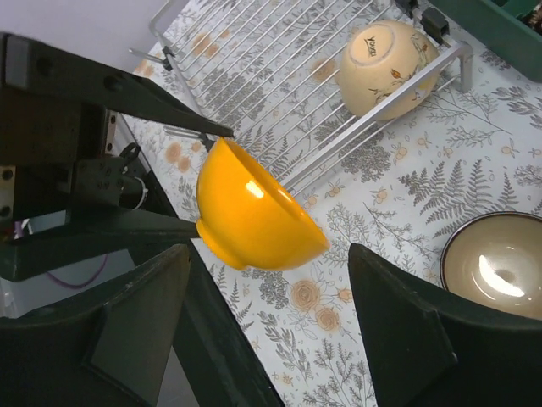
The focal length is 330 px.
### Nearest to the fingers out of the beige bowl at 384,54 and the yellow bowl at 252,225? Format: JSON
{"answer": "yellow bowl"}

